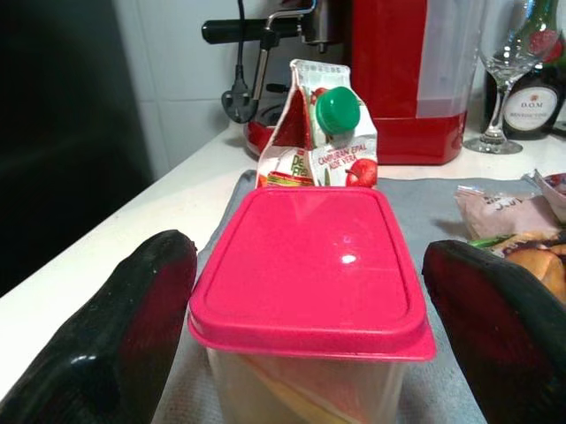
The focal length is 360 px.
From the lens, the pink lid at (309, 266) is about 4 inches away.
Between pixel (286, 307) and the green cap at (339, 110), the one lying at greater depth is the green cap at (339, 110).
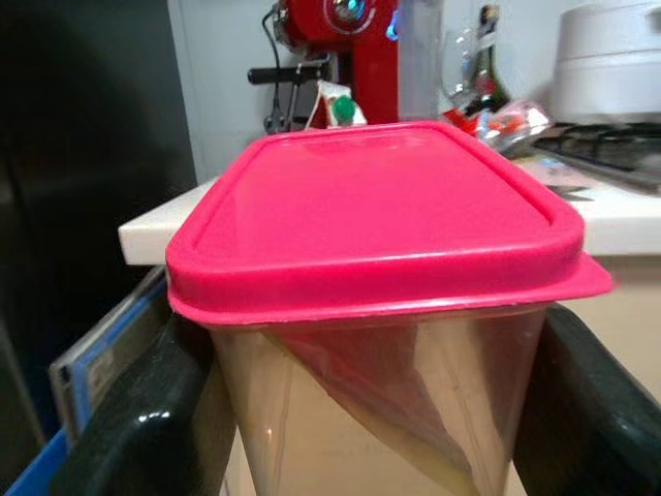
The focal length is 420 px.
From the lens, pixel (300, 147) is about 5 inches away.
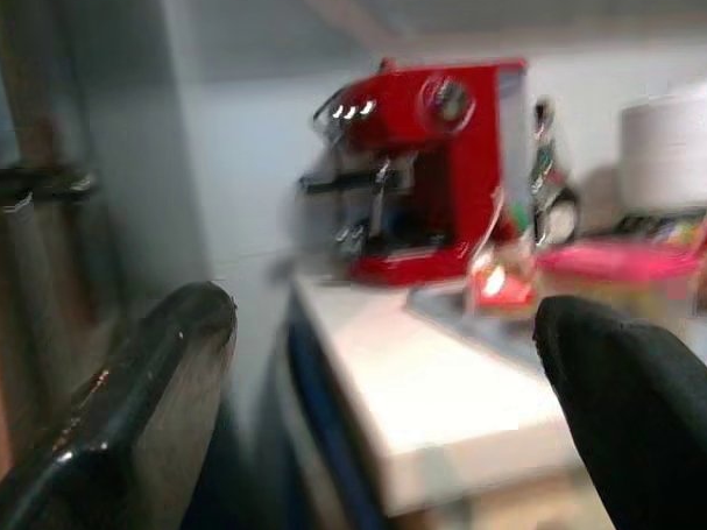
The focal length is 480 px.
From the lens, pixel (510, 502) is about 11 inches away.
